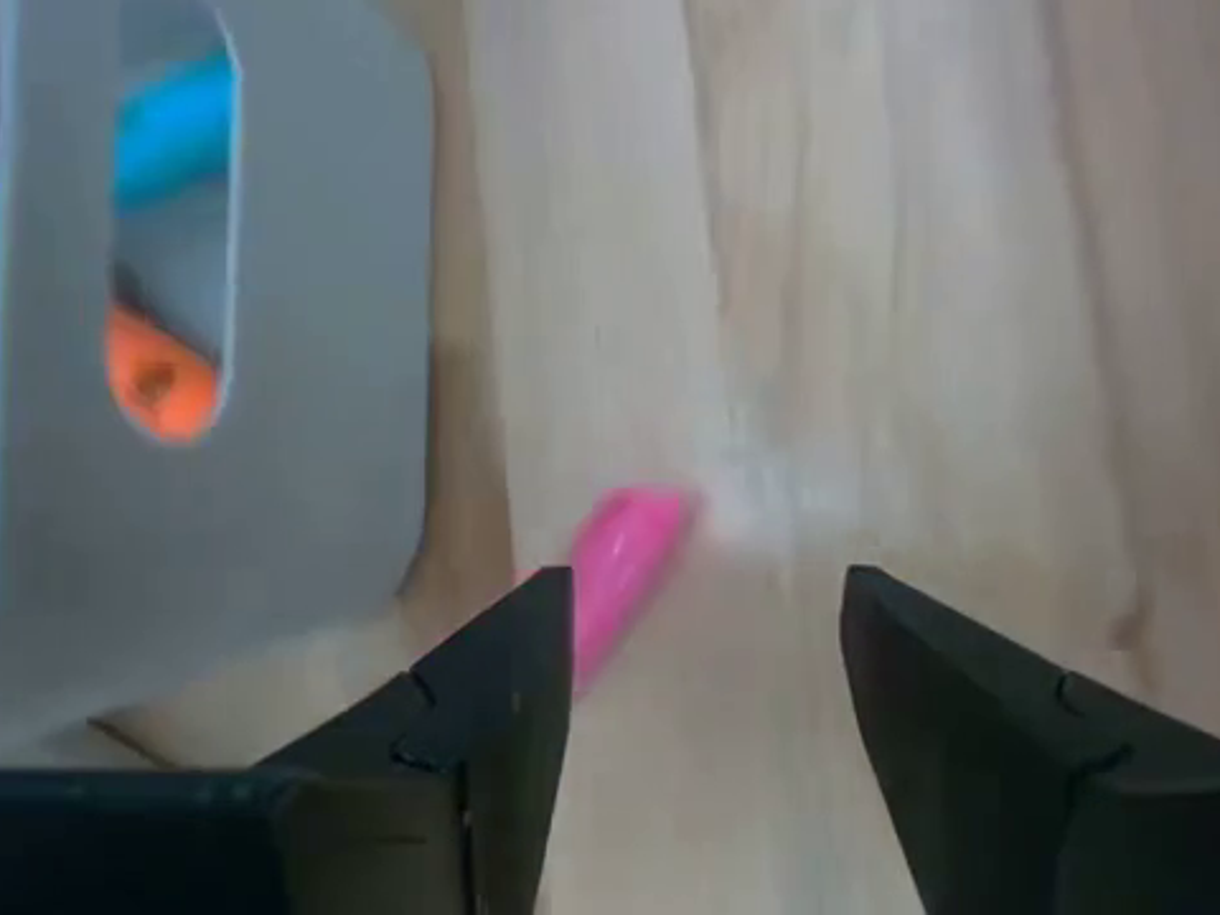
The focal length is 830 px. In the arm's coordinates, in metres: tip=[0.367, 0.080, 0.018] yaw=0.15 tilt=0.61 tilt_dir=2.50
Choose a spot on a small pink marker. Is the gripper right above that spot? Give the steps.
Small pink marker: pixel (631, 573)
Spot straight below the gripper: (776, 593)
Gap right in the image ≈ -0.024 m
Gap up in the image ≈ 0.004 m
Image right, in the arm's axes = (cos(yaw), sin(yaw)) = (cos(0.15), sin(0.15)) = (0.989, 0.149)
Image up, in the arm's axes = (-sin(yaw), cos(yaw)) = (-0.149, 0.989)
Move = gap right × image right + gap up × image up = -0.024 × (0.989, 0.149) + 0.004 × (-0.149, 0.989) = (-0.024, 0.000) m
Target = tip + move = (0.367, 0.080) + (-0.024, 0.000) = (0.343, 0.080) m
Length of the move = √((-0.024)² + 0.000²) = 0.024 m
Lined up (within 0.02 m)? 0.024 ≥ 0.02, so no
